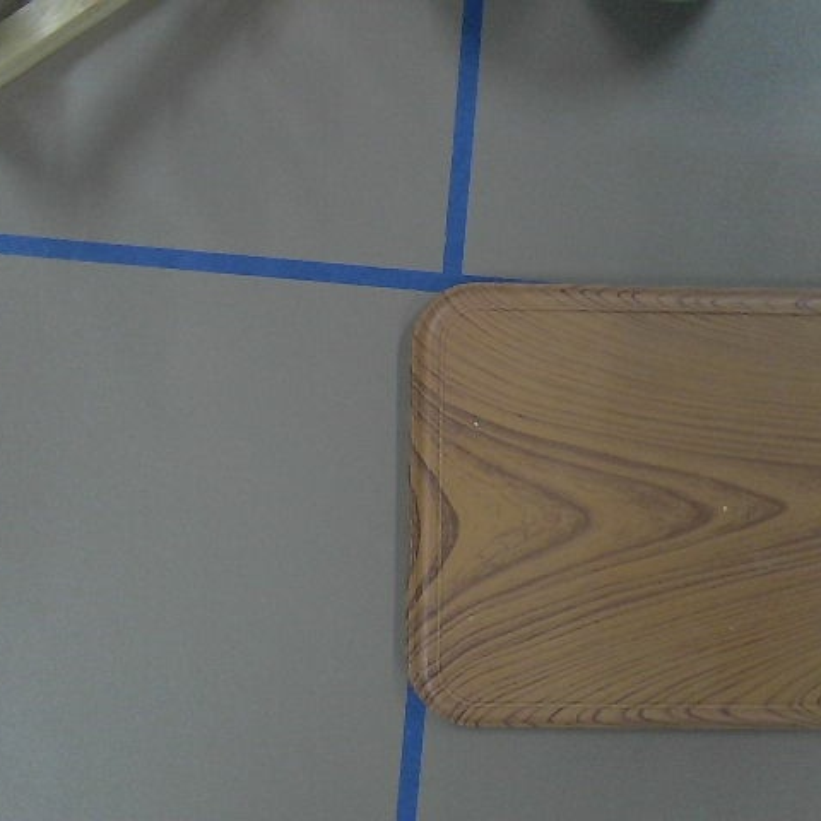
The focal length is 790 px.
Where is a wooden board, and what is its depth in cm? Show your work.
Pixel: (643, 469)
Endpoints: (642, 289), (642, 724)
Size in the image = 724 - 289 = 435 px
Physical size ≈ 21.1 cm
Distance from the camera = focal length × physical size / size in the image = 790 × 21.1 / 435 = 38.3 cm
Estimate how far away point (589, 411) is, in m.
0.386
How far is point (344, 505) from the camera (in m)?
0.398
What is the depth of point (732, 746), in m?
0.399
